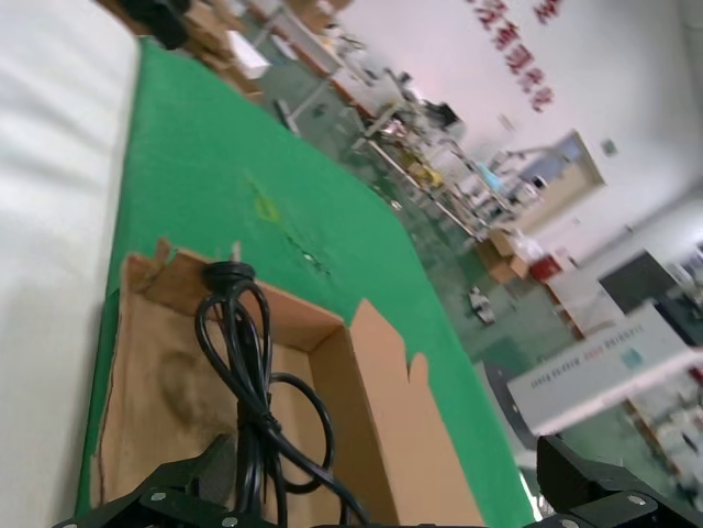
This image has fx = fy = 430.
Q: What depth would a depth sensor at the camera report for the spot at column 299, row 497? Answer in meters. Just the number.
A: 0.3
Q: Looking at this photo, is the box @ column 330, row 363 farther from the camera than the spot at column 621, row 40? (Y/N)
A: N
Q: Estimate how far from the lens the spot at column 643, row 328 is. Answer in meters. Just the number.
A: 2.1
Q: Determine the distance from the spot at column 299, row 497 to the spot at column 492, row 413. Answer in meters. Just the number.
A: 0.4
Q: Can you tell how far the spot at column 458, row 149 is from the camera? Answer in meters. Just the number.
A: 4.8
Q: What's the distance from my viewpoint to the spot at column 492, row 413? Answer in meters. Just the number.
A: 0.7
Q: Identify whichever of the spot at column 354, row 116 and the spot at column 592, row 355 lies farther from the camera.
A: spot at column 354, row 116
Q: how far between the box @ column 330, row 363 and the spot at column 354, row 116
Answer in meters. Just the number.
A: 5.1
